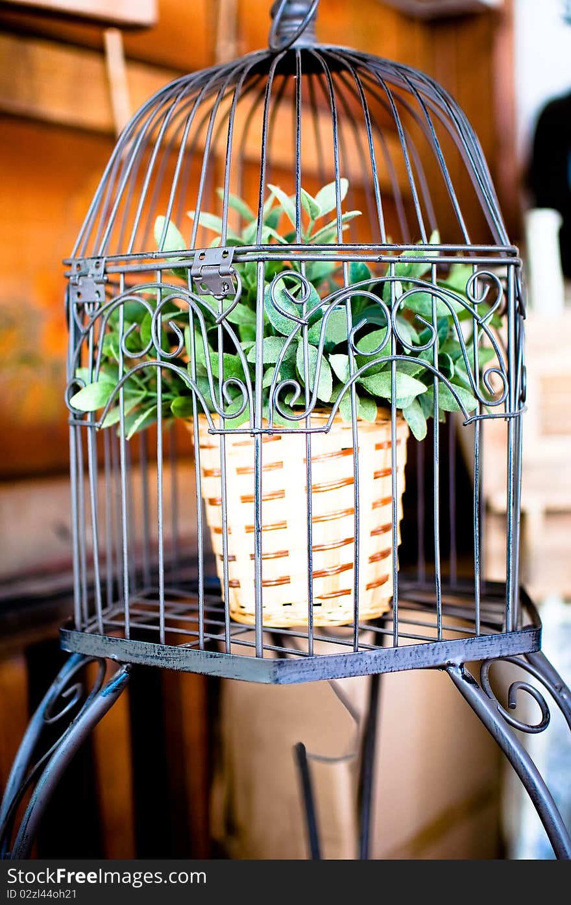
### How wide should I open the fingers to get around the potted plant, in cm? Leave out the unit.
25.8

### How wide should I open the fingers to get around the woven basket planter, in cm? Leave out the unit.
12.5

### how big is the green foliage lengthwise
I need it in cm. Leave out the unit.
24.9

